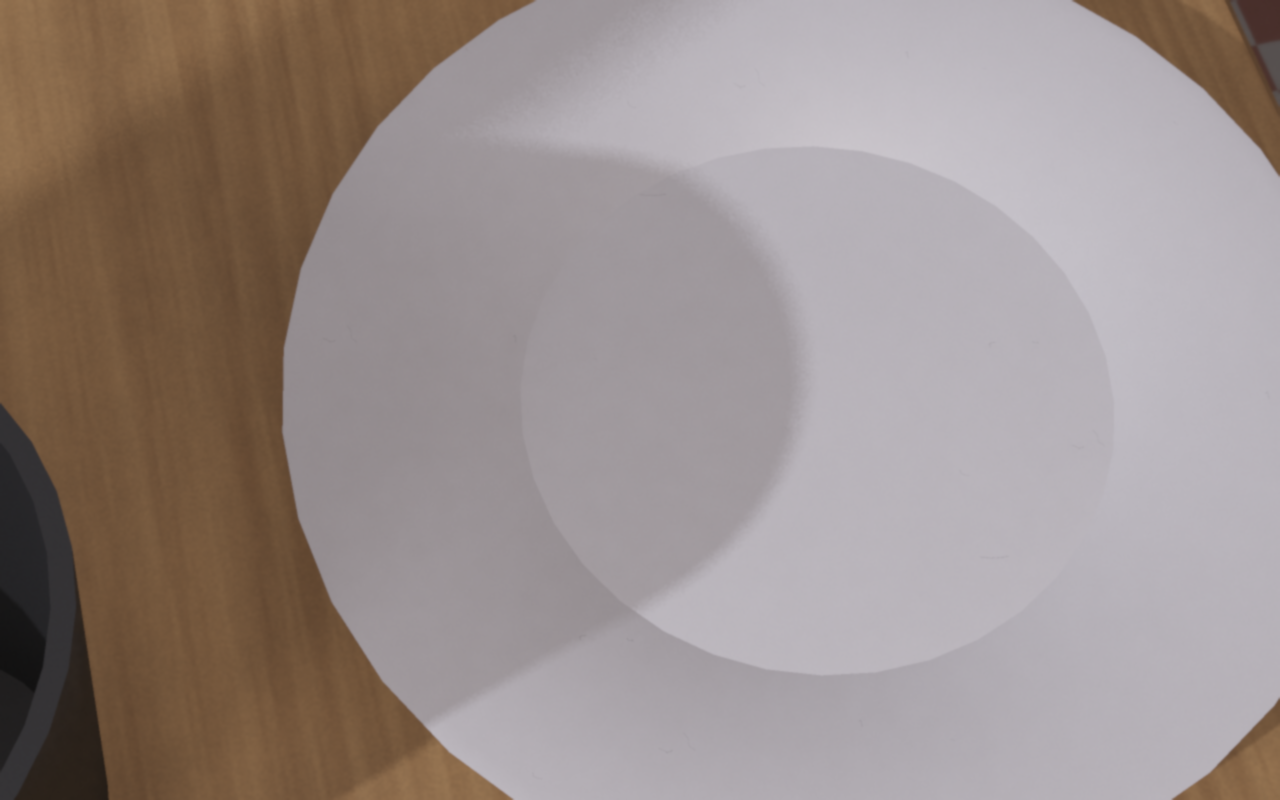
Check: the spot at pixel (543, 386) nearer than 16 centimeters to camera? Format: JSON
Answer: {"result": false}
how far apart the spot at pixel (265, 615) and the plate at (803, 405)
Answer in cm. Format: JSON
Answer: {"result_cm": 9.4}
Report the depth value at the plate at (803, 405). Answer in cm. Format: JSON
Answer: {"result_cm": 35.7}
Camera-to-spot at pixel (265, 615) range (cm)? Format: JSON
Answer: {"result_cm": 34.3}
